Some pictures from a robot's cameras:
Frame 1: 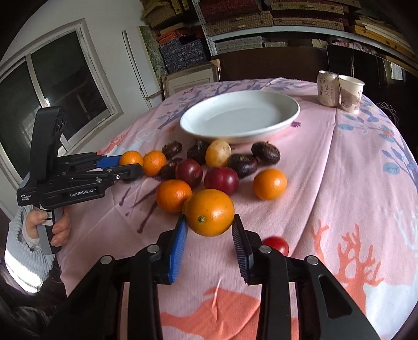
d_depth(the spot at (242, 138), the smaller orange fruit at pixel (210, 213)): 133 millimeters
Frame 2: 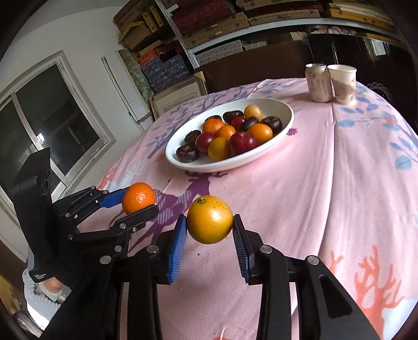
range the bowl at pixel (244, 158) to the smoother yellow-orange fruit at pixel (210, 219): 115 millimeters
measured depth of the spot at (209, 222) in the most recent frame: 108 millimeters
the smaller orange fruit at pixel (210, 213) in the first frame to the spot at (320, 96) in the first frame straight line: 424 millimeters
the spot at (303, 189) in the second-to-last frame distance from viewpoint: 170 millimeters
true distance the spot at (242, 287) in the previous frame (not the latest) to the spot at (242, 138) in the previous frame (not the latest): 196 millimeters
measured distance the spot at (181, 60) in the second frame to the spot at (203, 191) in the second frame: 1428 millimeters
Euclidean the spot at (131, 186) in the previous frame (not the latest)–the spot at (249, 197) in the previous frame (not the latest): 212 millimeters
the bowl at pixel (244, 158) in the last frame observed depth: 200 millimeters
